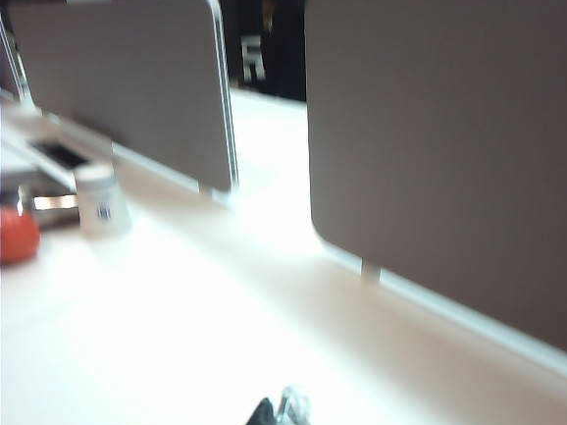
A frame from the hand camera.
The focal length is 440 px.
Q: To keep the red ball seen at <18, 229> in view, which half of the photo should you cover, the right or left?
A: right
Q: Which side of the image centre has room free of the red ball seen at <18, 229>, left or right?
A: right
